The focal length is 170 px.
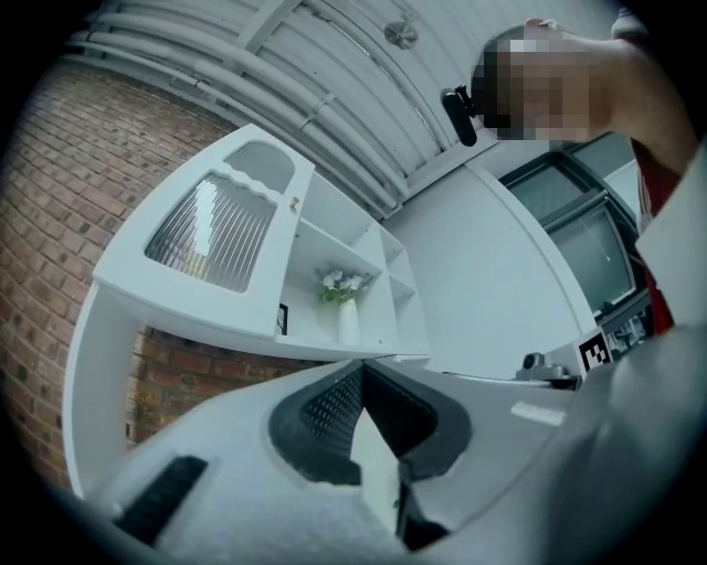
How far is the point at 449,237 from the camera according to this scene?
1156 millimetres

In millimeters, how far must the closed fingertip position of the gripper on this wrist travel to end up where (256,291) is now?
229

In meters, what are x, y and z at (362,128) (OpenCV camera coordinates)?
(0.052, -1.314, 1.140)

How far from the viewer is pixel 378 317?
607mm

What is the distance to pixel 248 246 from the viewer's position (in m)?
0.282

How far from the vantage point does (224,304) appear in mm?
209

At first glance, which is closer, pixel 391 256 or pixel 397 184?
pixel 391 256

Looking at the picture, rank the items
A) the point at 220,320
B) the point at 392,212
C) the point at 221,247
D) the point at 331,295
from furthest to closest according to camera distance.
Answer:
the point at 392,212, the point at 331,295, the point at 221,247, the point at 220,320

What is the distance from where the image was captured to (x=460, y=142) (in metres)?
1.173

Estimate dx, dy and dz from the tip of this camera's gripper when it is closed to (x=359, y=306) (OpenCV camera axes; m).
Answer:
(0.003, 0.051, 0.558)

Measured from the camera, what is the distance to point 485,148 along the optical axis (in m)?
1.026

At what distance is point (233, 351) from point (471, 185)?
1.824m

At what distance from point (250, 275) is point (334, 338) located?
0.464m

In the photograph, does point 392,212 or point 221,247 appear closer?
point 221,247

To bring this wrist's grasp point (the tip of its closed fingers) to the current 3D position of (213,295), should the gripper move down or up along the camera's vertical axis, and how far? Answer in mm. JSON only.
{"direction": "up", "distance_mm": 32}

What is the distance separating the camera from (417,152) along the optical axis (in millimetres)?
1328

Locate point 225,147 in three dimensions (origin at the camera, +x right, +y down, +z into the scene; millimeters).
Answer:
(-338, -346, 294)

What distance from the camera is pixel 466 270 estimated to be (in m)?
0.981

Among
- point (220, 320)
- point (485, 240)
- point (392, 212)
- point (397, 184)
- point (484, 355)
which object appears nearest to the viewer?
point (220, 320)

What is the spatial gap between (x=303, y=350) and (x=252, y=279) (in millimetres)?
189

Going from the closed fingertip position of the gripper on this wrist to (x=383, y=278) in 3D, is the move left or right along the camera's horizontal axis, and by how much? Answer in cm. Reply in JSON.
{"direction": "right", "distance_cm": 10.1}

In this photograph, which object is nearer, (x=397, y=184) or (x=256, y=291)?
(x=256, y=291)

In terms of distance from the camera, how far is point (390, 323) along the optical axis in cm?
57.4

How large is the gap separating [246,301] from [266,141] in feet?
1.805

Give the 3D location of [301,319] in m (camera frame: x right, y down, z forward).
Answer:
(-0.200, 0.140, 0.571)

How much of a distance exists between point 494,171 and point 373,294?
1707mm

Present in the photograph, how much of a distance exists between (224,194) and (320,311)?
1.659 feet
